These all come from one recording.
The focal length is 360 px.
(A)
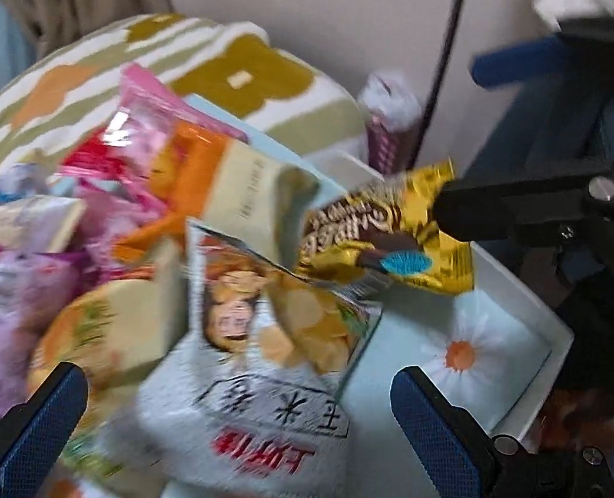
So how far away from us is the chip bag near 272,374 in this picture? 0.127 m
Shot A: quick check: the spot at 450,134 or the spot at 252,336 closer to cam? the spot at 252,336
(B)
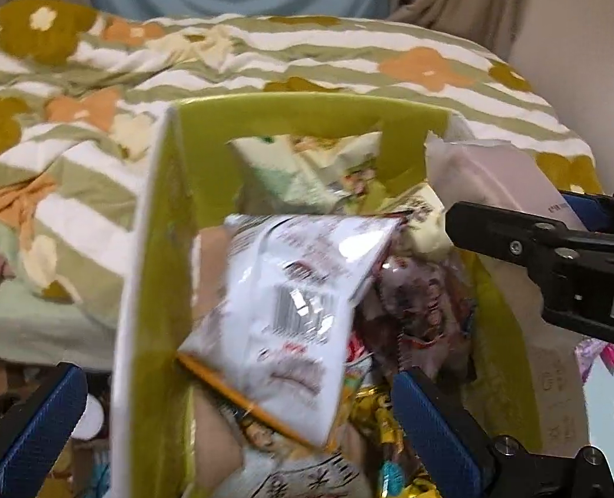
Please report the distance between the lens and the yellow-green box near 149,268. 0.184 m
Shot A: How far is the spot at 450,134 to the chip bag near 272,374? 0.819 m
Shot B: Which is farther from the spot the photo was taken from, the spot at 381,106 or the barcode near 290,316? the spot at 381,106
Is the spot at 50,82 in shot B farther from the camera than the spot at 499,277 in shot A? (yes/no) yes
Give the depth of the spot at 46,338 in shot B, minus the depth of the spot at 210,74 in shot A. -0.143 m
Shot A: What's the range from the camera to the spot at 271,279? 0.148 m
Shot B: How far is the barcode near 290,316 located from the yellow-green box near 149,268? 0.084 m
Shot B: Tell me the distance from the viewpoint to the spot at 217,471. 0.215 m
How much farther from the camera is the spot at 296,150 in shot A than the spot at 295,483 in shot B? 0.423 m
